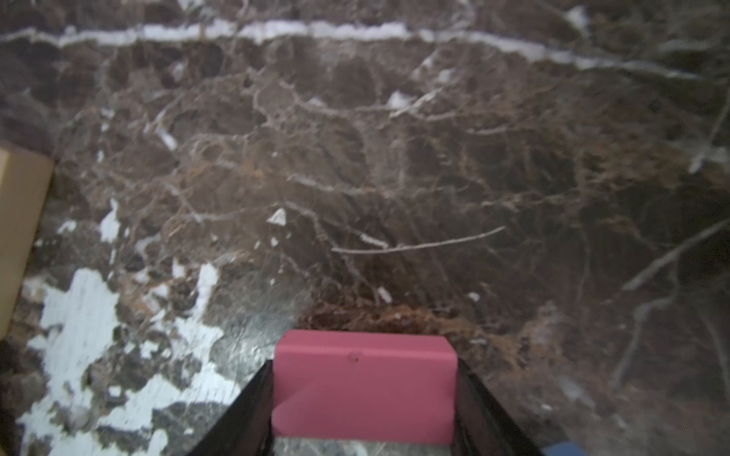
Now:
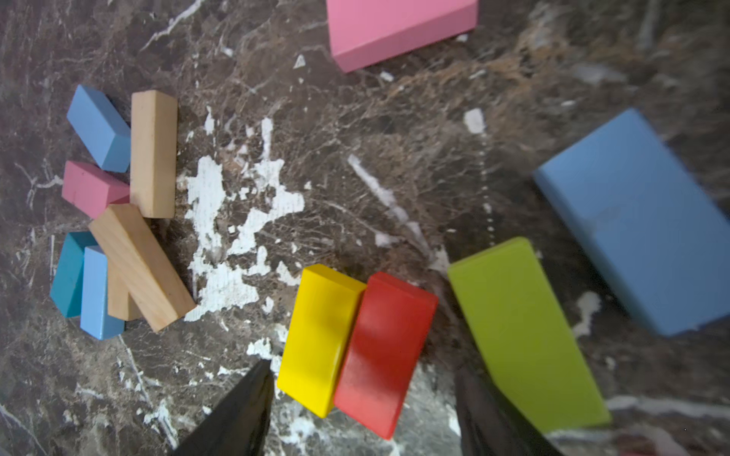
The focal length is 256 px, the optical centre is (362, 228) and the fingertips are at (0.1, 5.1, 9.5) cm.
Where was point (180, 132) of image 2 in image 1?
[48, 212]
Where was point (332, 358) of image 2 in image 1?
out of view
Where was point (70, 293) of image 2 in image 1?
out of view
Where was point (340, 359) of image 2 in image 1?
out of view
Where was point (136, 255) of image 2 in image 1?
out of view
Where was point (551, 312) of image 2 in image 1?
out of view
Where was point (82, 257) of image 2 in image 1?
out of view
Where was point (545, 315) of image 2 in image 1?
out of view
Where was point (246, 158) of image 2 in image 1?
[164, 304]
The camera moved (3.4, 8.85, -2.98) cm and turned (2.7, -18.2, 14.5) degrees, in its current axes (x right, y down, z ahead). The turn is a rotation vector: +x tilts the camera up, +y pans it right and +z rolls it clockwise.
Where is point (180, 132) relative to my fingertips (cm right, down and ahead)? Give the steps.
Match in image 1: (48, 212)
Lens distortion: small
Without the rotation = (48, 212) rotated by (-2.7, 18.2, -14.5) degrees = (202, 278)
Disparity in y = 278 - 132 = 146 px
Pixels from centre = 278 - 228 = 50 px
Depth = (focal length * move down - pixels from centre * move ahead) / disparity = (256 * 8.85 - 50 * (-2.98)) / 146 = (2265.6 - (-149)) / 146 = 2414.6 / 146 = 16.5 cm
Right of the camera: about -11.8 cm
Down from the camera: about -5.8 cm
From the fingertips = (right, down, depth) - fingertips = (-11.8, -5.8, 16.5) - (0.1, 5.1, 9.5) = (-11.9, -10.9, 7.0) cm
Between the fingers? no
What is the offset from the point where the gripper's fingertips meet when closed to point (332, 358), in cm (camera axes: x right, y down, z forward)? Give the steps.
Match in image 1: out of view, so can't triangulate
Depth by eye: about 11.7 cm
Right of the camera: about -1.3 cm
Down from the camera: about 5.5 cm
From the fingertips = (right, down, depth) - fingertips = (-1.3, 5.5, 11.7) - (0.1, 5.1, 9.5) = (-1.4, 0.4, 2.2) cm
Between the fingers? no
